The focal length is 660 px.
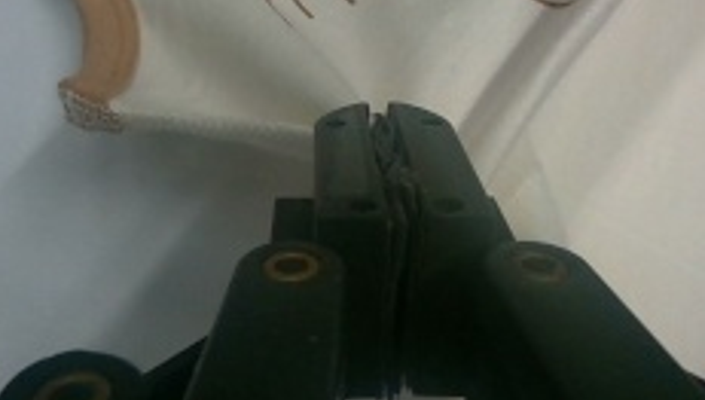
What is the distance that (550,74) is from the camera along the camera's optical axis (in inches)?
6.51

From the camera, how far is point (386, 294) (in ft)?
0.27

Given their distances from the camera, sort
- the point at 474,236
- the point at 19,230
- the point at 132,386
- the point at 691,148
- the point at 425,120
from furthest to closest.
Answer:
the point at 691,148 > the point at 19,230 > the point at 425,120 > the point at 474,236 > the point at 132,386

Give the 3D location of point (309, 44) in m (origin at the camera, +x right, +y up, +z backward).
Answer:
(-0.010, 0.038, -0.157)

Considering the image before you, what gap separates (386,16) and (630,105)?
0.221ft

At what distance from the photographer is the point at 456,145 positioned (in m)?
0.10

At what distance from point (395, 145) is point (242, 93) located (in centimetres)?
6.1

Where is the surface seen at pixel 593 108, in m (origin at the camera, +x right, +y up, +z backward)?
(0.062, 0.024, -0.173)

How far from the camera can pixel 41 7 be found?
0.17 m

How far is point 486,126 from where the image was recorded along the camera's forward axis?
0.15m

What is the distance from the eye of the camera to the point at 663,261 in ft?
0.53

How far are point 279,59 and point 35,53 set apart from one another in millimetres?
67

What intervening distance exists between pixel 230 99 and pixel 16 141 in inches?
2.11

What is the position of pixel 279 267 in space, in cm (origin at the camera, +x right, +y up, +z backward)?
(-0.8, -0.7, -7.6)

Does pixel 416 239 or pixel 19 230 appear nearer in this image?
pixel 416 239

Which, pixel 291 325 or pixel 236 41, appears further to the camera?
pixel 236 41

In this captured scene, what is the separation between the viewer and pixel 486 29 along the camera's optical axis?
0.542ft

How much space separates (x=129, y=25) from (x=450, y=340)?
0.12 metres

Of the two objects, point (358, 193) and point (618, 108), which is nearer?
point (358, 193)

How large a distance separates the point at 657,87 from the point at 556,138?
0.108 ft

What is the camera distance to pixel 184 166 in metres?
0.16

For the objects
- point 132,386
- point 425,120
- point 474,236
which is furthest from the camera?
point 425,120

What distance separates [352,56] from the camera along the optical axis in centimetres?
16.0
